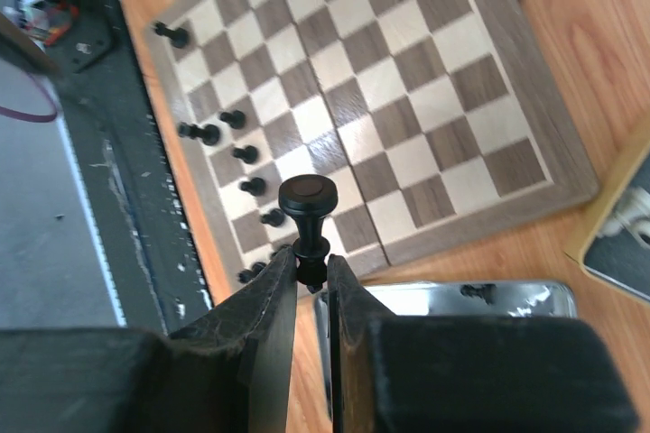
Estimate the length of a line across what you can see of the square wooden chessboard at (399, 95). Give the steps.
Physical size ≈ 28.7 cm
Edge pixels: (189, 165), (538, 50)
Size in the image = √((538 − 189)² + (165 − 50)²) = 367 px
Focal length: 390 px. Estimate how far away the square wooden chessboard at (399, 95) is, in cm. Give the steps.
Distance = focal length × physical size ÷ size in the image = 390 × 28.7 ÷ 367 = 30.5 cm
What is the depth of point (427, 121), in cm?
27.3
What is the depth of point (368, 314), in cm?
8.6
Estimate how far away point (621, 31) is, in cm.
24.8
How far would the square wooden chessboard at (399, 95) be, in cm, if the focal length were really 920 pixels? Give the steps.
Distance = focal length × physical size ÷ size in the image = 920 × 28.7 ÷ 367 = 71.9 cm
